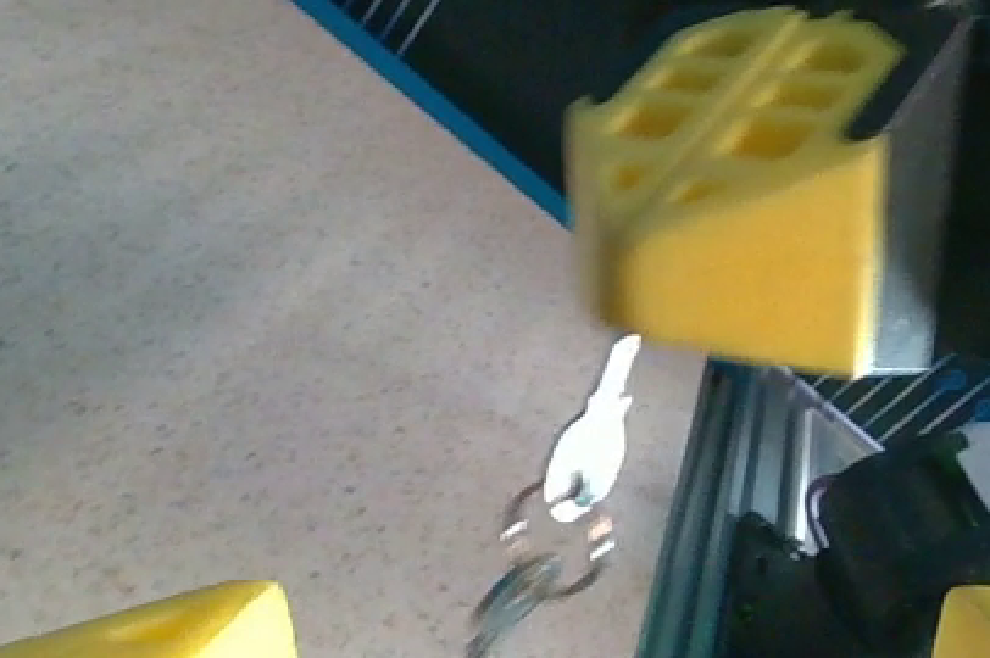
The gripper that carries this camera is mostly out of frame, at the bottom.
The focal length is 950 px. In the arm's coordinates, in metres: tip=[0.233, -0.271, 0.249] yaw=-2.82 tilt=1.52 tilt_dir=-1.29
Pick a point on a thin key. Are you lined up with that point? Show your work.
Thin key: at (498, 617)
Where the gripper would land if lowered vertically: below the image
Error right in the image ≈ 0.111 m
Error up in the image ≈ 0.211 m
Image right, in the arm's axes = (cos(yaw), sin(yaw)) = (cos(-2.82), sin(-2.82)) = (-0.949, -0.316)
Image up, in the arm's axes = (-sin(yaw), cos(yaw)) = (0.316, -0.949)
Move = error right × image right + error up × image up = 0.111 × (-0.949, -0.316) + 0.211 × (0.316, -0.949) = (-0.039, -0.235) m
New position = tip + move = (0.233, -0.271) + (-0.039, -0.235) = (0.194, -0.506) m
Length of the move = √((-0.039)² + (-0.235)²) = 0.238 m
Lined up (within 0.02 m)? 0.238 ≥ 0.02, so no
